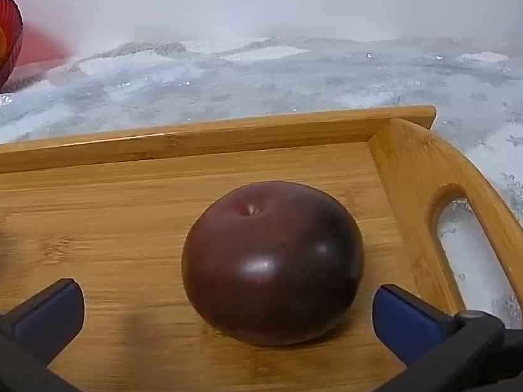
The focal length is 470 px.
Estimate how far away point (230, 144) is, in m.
0.275
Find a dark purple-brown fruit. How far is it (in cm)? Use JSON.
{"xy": [275, 257], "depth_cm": 14.7}
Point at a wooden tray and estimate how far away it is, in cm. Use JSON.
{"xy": [103, 211], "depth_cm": 24.6}
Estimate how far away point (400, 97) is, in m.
0.346
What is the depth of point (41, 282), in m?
0.207
